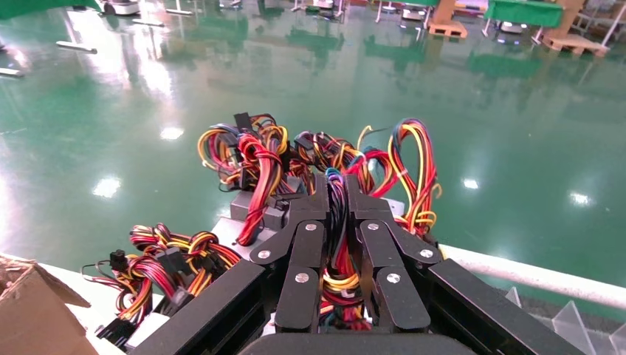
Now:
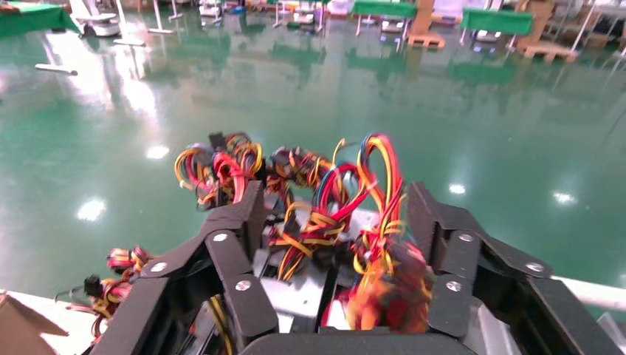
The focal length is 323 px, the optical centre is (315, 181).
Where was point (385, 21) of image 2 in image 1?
[406, 9]
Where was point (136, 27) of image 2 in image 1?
[155, 7]
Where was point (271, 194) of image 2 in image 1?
[293, 178]
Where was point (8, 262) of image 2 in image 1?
[29, 234]
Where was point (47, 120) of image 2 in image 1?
[67, 97]
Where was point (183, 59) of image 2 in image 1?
[200, 41]
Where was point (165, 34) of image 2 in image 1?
[183, 15]
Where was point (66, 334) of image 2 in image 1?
[88, 305]
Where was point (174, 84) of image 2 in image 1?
[191, 66]
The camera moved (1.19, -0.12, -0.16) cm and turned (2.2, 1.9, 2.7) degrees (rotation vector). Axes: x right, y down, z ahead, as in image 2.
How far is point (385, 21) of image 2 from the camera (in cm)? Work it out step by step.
In image 1: (406, 9)
Lens distortion: small
Corrected for the turn = (406, 9) rotated by (-2.2, -1.9, -2.7) degrees = (385, 22)
Disparity in y = 22 - 21 = 1 px, too small to triangulate
Depth ~ 632.5 cm
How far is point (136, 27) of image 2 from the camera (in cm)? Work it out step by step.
In image 1: (155, 7)
Lens distortion: small
Corrected for the turn = (155, 7) rotated by (-2.2, -1.9, -2.7) degrees = (137, 28)
Disparity in x = 137 - 136 = 1 px, too small to triangulate
Depth ~ 551.7 cm
